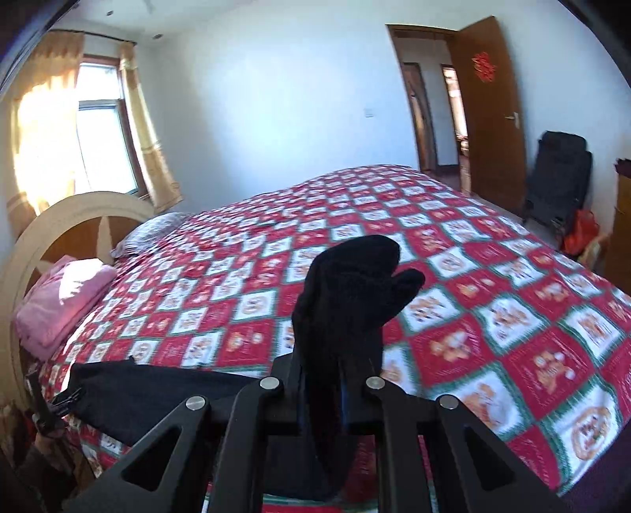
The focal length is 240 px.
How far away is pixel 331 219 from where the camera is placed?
29.52 inches

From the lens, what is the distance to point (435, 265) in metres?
0.43

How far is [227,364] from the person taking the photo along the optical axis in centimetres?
34.0

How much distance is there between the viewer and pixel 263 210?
112.4cm

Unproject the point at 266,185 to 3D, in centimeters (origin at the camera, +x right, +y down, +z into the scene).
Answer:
(-54.3, -89.1, 235.1)

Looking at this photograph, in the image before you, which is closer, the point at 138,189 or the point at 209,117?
the point at 138,189

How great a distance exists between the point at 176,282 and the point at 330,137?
2.08 m

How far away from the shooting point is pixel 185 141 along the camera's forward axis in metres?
2.03

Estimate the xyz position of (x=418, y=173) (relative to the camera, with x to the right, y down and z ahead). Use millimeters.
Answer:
(537, -525, 1148)

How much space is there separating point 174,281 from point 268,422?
0.74 m

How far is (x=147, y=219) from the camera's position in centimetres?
156.7

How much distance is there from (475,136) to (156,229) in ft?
10.52

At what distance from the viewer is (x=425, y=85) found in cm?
290.2

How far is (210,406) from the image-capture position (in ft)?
0.23

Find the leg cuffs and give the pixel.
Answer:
[355,284]

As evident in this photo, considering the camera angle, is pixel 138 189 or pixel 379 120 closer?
pixel 138 189

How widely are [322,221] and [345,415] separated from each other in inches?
28.34
